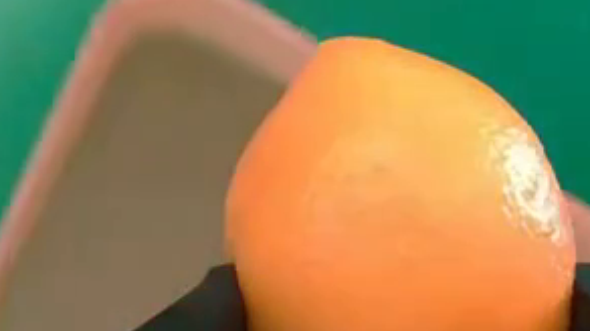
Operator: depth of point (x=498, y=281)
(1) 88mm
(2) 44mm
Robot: (1)
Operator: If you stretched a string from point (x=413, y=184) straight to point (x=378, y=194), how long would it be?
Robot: 5mm.
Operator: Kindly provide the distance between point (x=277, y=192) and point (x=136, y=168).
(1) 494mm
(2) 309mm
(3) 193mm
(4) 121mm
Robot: (4)
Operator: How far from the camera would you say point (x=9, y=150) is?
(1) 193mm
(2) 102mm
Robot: (1)
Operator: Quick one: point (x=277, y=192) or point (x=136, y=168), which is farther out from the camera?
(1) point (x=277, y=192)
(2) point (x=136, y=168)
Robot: (2)
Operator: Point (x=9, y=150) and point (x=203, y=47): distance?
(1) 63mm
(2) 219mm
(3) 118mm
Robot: (1)
